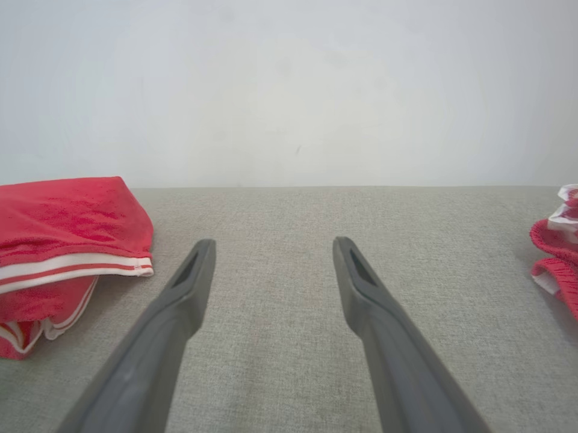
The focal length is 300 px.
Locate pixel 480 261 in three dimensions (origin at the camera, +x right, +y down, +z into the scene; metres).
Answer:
(0.145, 0.035, 0.225)

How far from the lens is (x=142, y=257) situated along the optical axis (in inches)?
9.04

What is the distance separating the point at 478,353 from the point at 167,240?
0.25 metres

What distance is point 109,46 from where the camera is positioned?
465 millimetres

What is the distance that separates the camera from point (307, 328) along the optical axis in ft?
0.61

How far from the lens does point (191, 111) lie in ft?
1.63

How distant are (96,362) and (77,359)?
0.043 ft

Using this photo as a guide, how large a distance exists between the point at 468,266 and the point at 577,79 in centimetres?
38.5

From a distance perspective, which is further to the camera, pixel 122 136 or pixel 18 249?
pixel 122 136

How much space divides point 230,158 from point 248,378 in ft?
1.39

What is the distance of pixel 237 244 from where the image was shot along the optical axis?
0.26 meters

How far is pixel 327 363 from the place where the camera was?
0.17 meters

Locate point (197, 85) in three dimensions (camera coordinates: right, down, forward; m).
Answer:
(-0.148, -0.214, 0.475)

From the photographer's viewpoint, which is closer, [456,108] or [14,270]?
[14,270]

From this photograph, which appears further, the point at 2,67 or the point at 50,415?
the point at 2,67

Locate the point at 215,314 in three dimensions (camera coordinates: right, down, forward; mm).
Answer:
(-49, 66, 197)

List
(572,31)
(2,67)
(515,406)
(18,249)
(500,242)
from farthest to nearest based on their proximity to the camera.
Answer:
(2,67) → (572,31) → (500,242) → (18,249) → (515,406)

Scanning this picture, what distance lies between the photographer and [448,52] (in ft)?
1.32

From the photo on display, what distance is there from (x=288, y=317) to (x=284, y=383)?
1.63 inches

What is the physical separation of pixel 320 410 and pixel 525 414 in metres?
0.10

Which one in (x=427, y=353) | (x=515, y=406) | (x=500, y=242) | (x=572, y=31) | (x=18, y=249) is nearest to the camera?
(x=427, y=353)

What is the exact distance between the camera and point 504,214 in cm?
28.4

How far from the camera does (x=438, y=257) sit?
23.2 cm
